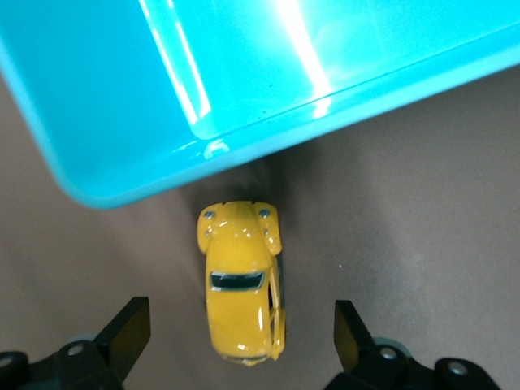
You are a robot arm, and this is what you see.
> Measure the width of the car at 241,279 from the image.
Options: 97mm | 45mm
45mm
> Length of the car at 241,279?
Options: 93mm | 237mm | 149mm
93mm
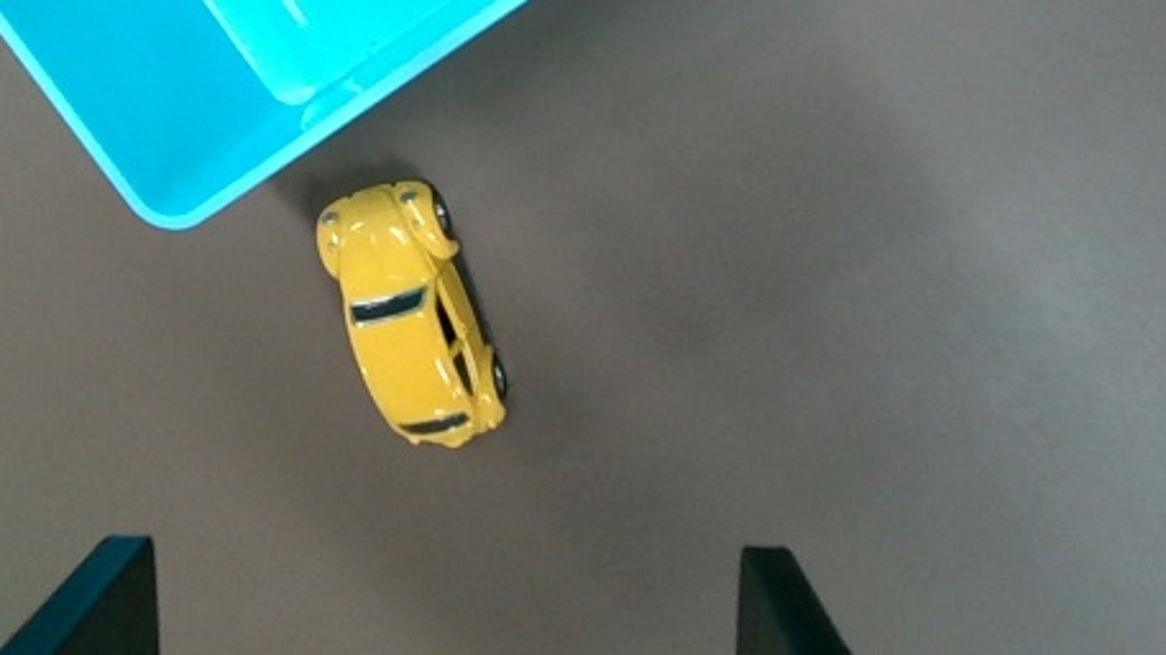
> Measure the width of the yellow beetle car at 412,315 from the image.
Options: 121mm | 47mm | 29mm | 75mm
47mm
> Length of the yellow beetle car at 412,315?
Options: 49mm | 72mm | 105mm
105mm
